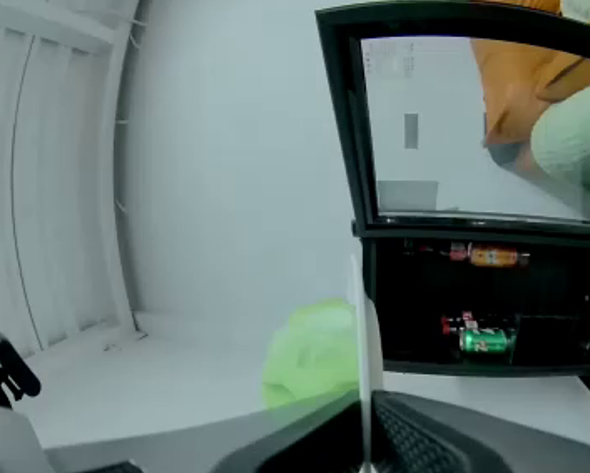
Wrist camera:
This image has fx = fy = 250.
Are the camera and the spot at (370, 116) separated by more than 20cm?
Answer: Yes.
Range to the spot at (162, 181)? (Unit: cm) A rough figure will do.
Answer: Somewhere near 149cm.
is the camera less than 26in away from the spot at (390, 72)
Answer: Yes.
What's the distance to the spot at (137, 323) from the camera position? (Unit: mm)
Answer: 1759mm, roughly.
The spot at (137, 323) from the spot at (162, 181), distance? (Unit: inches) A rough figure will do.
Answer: About 41in, straight-line.
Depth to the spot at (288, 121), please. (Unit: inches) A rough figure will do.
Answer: About 45in.
